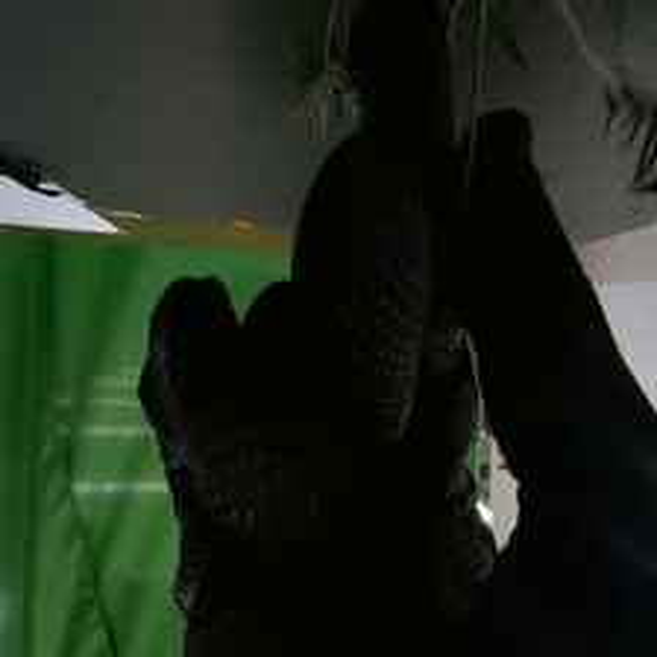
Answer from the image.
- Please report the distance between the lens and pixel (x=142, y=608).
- 1252 mm
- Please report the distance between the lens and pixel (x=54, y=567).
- 1191 mm
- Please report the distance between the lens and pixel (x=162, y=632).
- 1267 mm
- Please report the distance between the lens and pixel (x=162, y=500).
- 1263 mm
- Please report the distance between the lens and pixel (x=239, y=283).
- 1279 mm
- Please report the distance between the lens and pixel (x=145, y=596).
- 1253 mm
